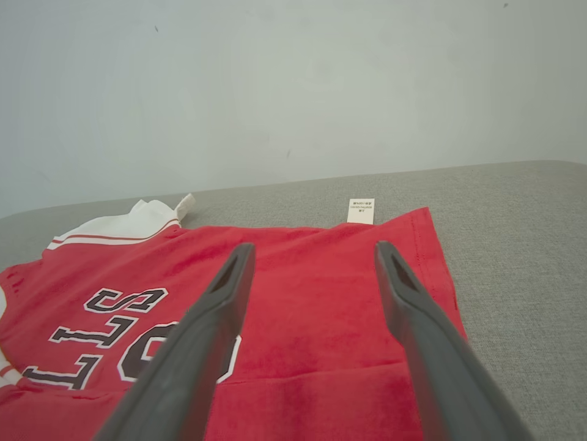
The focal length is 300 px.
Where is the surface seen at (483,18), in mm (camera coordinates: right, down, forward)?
(295, -317, 446)

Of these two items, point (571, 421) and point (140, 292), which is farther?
point (140, 292)

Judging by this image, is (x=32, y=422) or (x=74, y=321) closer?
(x=32, y=422)

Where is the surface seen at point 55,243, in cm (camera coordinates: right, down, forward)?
(-26.3, 2.6, 35.2)

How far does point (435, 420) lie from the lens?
5.5cm

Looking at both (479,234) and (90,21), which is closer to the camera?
(479,234)

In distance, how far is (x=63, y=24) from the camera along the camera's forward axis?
572 mm

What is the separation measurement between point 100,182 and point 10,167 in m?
0.229

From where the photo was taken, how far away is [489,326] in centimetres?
17.6

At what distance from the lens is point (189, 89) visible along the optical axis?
23.05 inches

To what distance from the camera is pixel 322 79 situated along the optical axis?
0.535 meters

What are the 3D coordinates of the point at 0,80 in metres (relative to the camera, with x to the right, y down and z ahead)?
(-0.588, -0.280, 0.645)

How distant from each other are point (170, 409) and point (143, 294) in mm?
228

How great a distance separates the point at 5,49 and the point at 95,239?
55.8 cm

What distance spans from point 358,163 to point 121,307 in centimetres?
47.1

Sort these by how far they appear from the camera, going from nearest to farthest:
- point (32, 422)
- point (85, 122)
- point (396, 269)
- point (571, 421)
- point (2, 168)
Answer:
point (396, 269) → point (571, 421) → point (32, 422) → point (85, 122) → point (2, 168)

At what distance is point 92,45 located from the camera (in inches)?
22.83

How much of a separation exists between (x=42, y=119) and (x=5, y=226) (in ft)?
0.919

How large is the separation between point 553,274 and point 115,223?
17.89 inches

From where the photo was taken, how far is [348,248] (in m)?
0.261

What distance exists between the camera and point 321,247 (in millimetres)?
271

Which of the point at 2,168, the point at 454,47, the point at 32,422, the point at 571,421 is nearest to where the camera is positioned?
the point at 571,421

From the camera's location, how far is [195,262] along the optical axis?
28.2 centimetres
